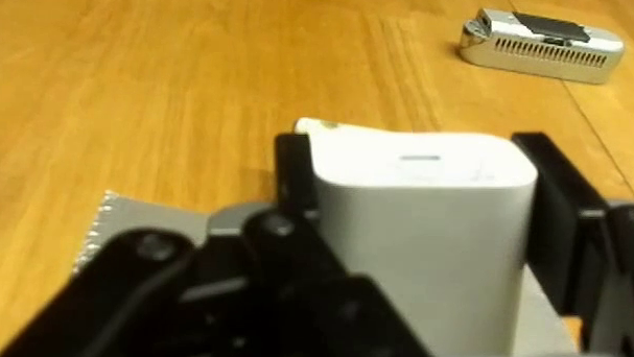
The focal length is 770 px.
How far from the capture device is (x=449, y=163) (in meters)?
0.15

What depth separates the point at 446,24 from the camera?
448mm

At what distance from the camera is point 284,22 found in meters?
0.40

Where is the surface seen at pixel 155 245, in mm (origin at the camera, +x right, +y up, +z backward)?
(-25, -10, -116)

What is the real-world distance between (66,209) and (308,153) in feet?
0.38

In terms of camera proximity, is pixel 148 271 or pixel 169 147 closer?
pixel 148 271

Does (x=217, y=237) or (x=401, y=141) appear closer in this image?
(x=217, y=237)

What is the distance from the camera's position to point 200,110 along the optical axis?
30.6cm

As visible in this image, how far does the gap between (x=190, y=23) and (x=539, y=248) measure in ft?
0.85

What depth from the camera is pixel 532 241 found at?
155 mm

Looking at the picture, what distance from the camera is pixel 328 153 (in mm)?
157

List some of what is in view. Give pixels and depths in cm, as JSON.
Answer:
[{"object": "worktop", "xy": [44, 82], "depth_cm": 29.7}]

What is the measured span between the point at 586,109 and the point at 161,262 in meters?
0.33

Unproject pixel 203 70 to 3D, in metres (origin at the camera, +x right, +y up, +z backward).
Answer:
(-0.050, 0.048, -0.335)

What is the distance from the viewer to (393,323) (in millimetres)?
89

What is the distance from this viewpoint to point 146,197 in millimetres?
254

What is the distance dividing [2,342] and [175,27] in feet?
0.67

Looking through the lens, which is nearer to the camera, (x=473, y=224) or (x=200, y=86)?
(x=473, y=224)
